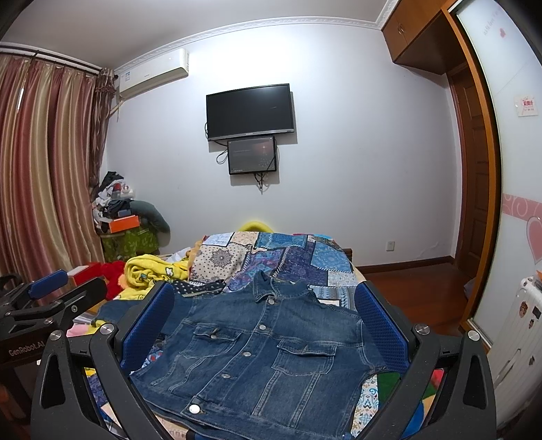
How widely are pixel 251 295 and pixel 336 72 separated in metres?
1.914

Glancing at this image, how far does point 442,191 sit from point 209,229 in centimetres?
232.1

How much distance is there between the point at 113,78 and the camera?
155.5cm

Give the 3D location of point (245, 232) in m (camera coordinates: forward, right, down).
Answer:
(1.144, -0.138, 0.066)

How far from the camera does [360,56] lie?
1.458 meters

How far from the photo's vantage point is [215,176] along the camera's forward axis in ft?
5.919

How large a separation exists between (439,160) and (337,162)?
112.0 centimetres

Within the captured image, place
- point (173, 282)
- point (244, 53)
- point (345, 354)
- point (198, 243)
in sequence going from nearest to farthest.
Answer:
point (345, 354)
point (173, 282)
point (198, 243)
point (244, 53)

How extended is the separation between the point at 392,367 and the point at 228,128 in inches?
72.03

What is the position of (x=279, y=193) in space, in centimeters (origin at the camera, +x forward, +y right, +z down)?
(178.5, 7.3, -21.9)

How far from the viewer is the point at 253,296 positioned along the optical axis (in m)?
0.597

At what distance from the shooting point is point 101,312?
0.532m

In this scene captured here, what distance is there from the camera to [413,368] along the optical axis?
0.045 m

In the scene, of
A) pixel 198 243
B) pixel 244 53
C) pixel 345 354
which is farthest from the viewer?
pixel 244 53

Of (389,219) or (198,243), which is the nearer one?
(198,243)

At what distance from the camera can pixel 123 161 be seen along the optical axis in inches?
72.67

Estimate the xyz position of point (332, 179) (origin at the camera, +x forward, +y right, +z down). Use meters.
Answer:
(1.718, 0.513, -0.335)

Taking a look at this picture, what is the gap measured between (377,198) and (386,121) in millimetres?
706

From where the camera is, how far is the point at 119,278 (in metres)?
0.718

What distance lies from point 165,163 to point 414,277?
256.5 cm

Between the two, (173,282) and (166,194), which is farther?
(166,194)

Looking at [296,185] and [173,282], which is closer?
[173,282]

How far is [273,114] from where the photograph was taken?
159.6 centimetres
